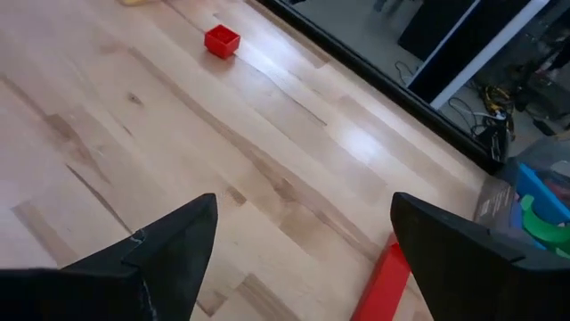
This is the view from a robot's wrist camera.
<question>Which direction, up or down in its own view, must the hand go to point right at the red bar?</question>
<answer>Down</answer>
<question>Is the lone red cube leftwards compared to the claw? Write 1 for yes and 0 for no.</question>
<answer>1</answer>
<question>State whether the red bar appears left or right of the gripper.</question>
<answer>Right</answer>
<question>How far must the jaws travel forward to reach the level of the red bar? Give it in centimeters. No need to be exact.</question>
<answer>9 cm</answer>
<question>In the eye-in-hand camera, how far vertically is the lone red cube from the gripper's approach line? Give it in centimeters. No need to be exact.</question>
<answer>Up 7 cm</answer>
